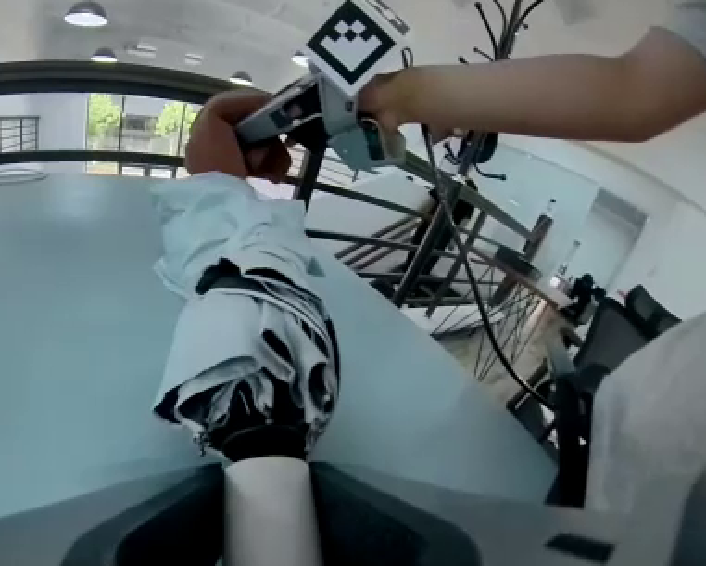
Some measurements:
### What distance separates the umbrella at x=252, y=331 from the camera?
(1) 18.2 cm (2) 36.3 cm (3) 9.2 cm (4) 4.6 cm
3

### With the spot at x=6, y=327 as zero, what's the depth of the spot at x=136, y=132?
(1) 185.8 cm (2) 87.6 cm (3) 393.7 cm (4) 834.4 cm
3

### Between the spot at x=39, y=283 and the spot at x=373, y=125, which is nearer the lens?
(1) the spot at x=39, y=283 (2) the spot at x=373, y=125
1

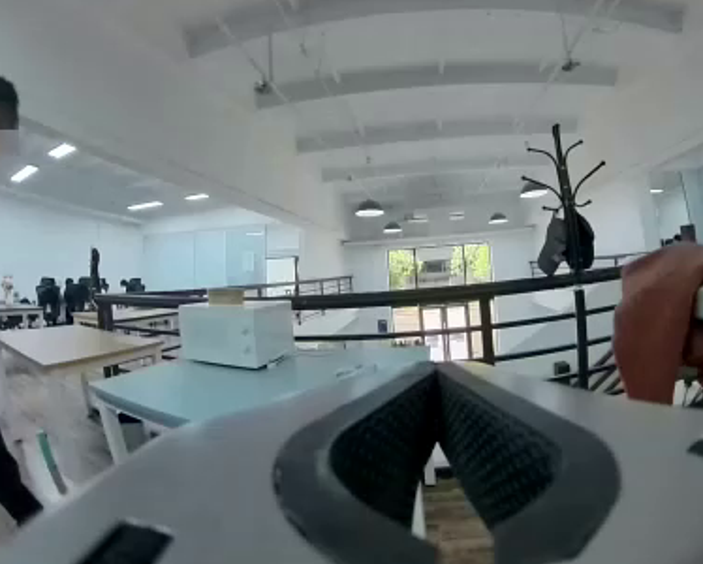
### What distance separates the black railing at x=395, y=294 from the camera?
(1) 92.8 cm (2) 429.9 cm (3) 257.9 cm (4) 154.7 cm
4

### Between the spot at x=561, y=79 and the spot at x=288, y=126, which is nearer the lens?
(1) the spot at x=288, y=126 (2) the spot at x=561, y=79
2

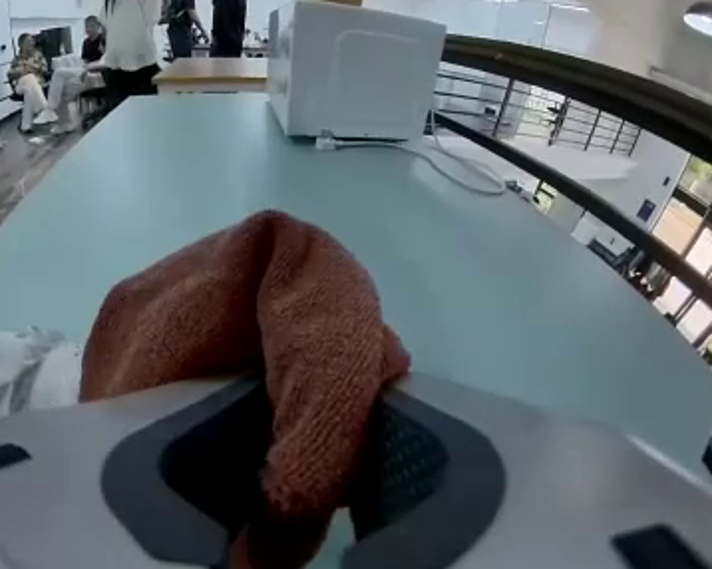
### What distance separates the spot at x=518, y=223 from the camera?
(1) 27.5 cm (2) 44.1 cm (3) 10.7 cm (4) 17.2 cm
2

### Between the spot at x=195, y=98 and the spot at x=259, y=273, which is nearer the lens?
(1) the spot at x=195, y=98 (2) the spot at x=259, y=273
2

